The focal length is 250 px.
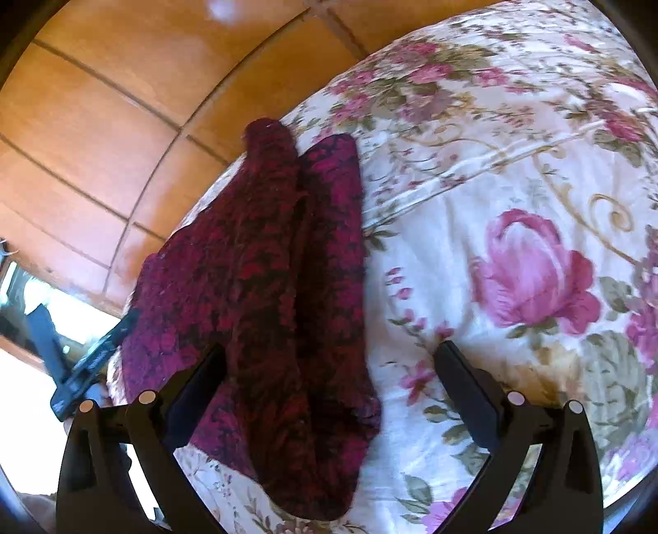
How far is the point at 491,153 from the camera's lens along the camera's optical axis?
12.6 centimetres

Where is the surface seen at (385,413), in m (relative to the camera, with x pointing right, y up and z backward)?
(0.028, -0.066, -0.110)

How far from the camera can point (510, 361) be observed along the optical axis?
0.276 feet

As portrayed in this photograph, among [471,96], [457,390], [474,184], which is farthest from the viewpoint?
[471,96]

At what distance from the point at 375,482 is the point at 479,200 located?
0.162 meters

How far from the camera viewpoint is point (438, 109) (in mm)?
177

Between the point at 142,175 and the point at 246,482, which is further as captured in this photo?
the point at 142,175

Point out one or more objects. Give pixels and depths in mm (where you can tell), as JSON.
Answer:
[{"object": "garment", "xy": [267, 288]}, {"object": "bedspread", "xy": [514, 206], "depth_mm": 106}]

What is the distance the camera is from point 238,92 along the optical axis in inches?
15.54

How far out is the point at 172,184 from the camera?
22.02 inches

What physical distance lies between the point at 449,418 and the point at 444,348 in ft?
0.111

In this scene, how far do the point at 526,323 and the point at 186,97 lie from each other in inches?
24.80

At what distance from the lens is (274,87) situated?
0.402 metres

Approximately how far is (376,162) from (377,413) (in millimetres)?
182

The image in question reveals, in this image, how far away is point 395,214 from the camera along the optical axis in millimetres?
154

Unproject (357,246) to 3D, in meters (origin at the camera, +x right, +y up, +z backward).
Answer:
(0.017, 0.019, -0.147)

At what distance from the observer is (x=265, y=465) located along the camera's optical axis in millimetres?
81

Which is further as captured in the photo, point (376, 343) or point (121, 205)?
point (121, 205)
